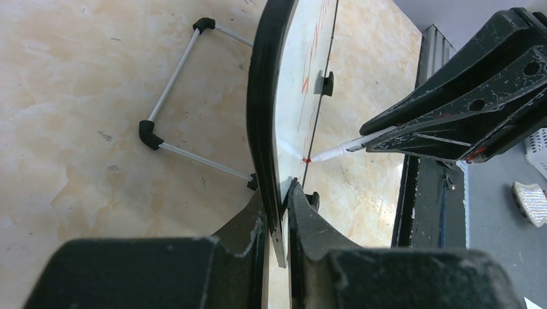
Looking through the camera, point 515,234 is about 512 millimeters away.
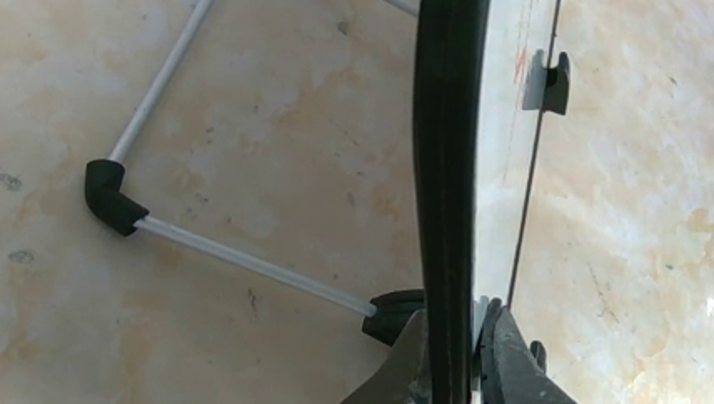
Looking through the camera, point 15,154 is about 237 millimeters away.
